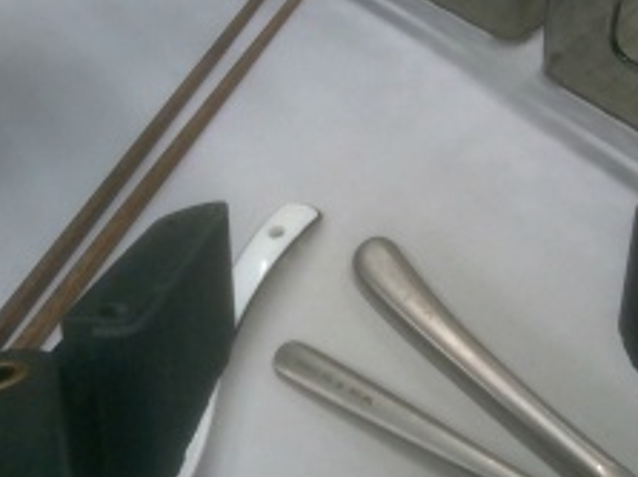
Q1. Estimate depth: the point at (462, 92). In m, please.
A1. The camera is 0.259 meters from the point at (462, 92).

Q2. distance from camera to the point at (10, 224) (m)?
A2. Around 0.273 meters.

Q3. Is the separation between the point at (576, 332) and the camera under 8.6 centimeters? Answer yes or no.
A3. No

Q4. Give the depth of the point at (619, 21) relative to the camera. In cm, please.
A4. The camera is 19.9 centimeters from the point at (619, 21).

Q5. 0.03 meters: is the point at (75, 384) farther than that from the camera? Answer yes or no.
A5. Yes

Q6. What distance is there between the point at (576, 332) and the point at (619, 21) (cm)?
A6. roughly 10.6 centimeters

